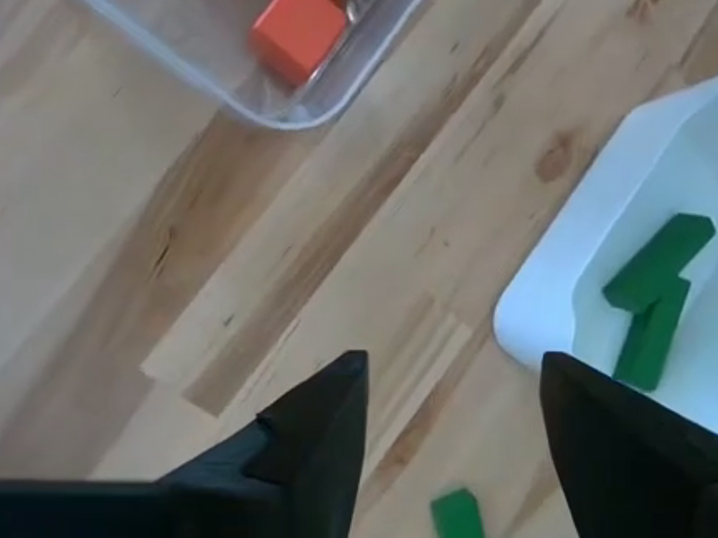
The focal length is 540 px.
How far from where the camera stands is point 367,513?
0.980 feet

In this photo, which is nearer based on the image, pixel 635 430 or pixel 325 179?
pixel 635 430

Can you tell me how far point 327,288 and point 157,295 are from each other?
0.258 feet

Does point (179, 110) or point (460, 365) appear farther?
point (460, 365)

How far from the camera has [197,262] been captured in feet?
0.851

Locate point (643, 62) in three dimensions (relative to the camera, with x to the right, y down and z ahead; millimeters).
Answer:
(172, -125, 311)

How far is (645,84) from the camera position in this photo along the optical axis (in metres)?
0.313

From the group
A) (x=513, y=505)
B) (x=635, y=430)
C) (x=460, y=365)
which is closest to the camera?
(x=635, y=430)

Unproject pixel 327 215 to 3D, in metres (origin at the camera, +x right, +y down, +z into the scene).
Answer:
(-0.015, -0.026, 0.272)

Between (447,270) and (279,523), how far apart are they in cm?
24.8

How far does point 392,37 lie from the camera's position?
0.270 m

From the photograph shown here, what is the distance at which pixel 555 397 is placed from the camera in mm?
94

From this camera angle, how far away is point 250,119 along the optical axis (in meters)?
0.258

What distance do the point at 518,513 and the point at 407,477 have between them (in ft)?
0.281

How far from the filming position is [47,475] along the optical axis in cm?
25.4

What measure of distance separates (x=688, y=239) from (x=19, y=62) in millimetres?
348

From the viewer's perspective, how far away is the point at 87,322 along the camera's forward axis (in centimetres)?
25.1

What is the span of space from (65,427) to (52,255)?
7.7 cm

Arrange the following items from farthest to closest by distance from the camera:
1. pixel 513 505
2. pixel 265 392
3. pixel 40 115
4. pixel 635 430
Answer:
pixel 513 505 → pixel 265 392 → pixel 40 115 → pixel 635 430

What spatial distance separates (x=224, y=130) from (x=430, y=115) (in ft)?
0.337

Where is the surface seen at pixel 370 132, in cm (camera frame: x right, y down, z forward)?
(0.7, -6.8, 27.3)

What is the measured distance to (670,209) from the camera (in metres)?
0.326

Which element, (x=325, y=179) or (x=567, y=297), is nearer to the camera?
(x=567, y=297)
